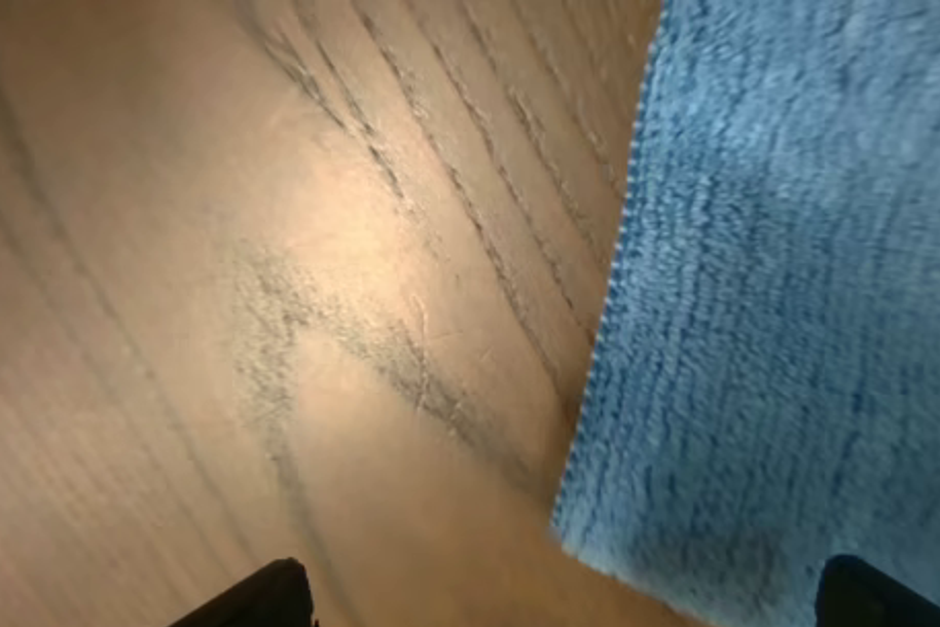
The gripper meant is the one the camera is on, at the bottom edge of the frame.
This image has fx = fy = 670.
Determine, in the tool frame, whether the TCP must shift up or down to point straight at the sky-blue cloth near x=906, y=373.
For pointing at the sky-blue cloth near x=906, y=373, the required vertical shift in gripper coordinates is up.

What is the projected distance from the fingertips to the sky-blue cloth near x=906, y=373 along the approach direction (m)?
Ignoring sideways offset, the sky-blue cloth near x=906, y=373 is ahead of the fingertips along the tool axis by 0.030 m.

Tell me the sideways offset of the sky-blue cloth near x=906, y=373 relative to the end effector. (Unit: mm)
Taken left-right from the claw, the sky-blue cloth near x=906, y=373 is located 59 mm right.

